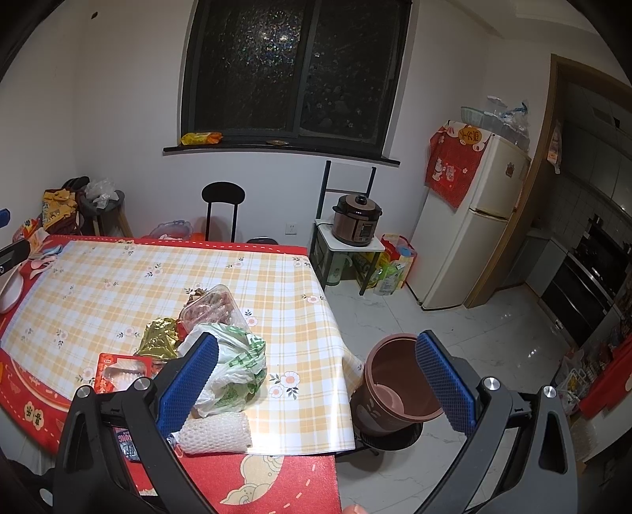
What's the camera's distance to point [363, 347]?
Answer: 140.3 centimeters
What's the camera's distance to point [269, 66]?
Answer: 112.1 centimeters
What's the camera's distance to point [457, 169]?
Answer: 130.6 centimeters
What's the camera's distance to point [352, 367]?
Answer: 50.8 centimeters
What's the camera's distance to point [481, 197]?
Answer: 116.5 centimeters
What's the camera's distance to point [480, 180]?
Answer: 113.8 centimeters
Find the depth of point [464, 115].
Answer: 119.0 centimeters
Roughly how far is point [363, 347] from point [481, 197] in the actual scene?
Answer: 116.7 centimeters
